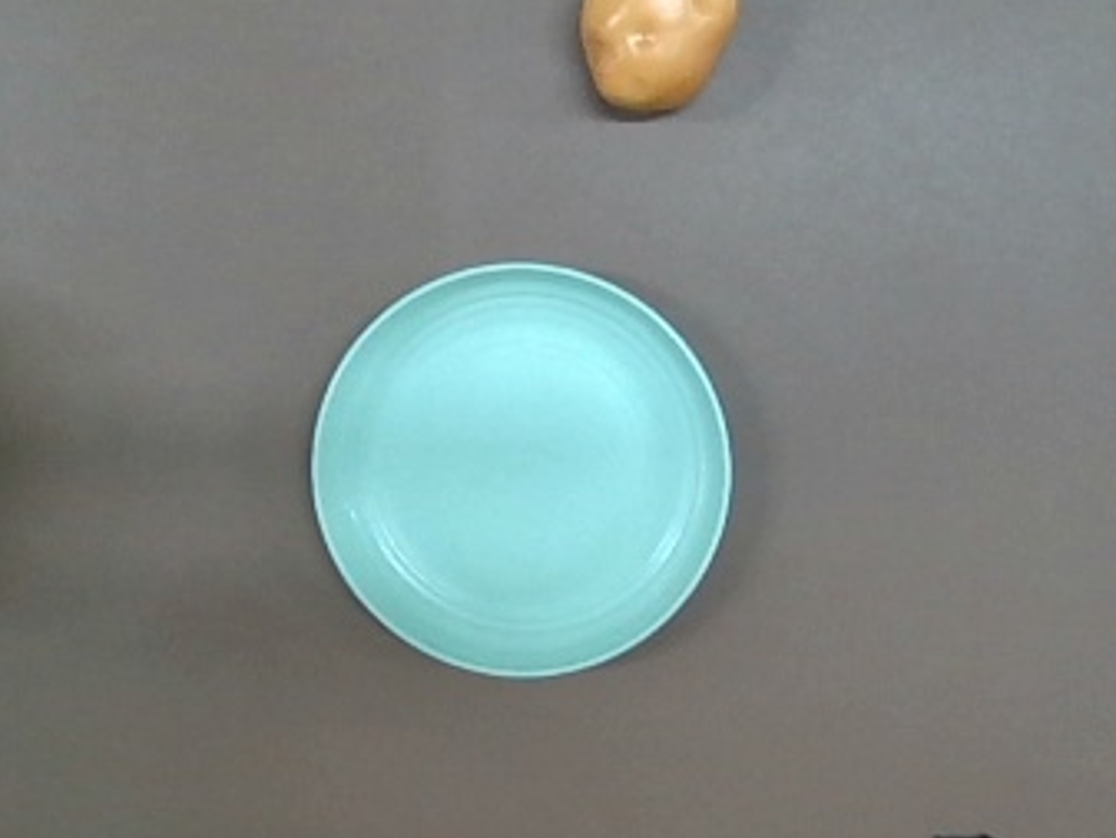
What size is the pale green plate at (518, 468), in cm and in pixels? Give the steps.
True span ≈ 19.9 cm
Edge pixels: (309, 470), (730, 470)
Apparent span = 730 - 309 = 421 px
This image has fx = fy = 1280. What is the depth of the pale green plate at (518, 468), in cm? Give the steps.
Depth = focal length · true span / apparent span = 1280 · 19.9 / 421 = 60.5 cm
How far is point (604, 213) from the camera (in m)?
0.614
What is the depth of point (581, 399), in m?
0.612
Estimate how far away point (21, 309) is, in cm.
62.4
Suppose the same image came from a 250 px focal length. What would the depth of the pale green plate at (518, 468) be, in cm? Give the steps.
Depth = focal length · true span / apparent span = 250 · 19.9 / 421 = 11.8 cm
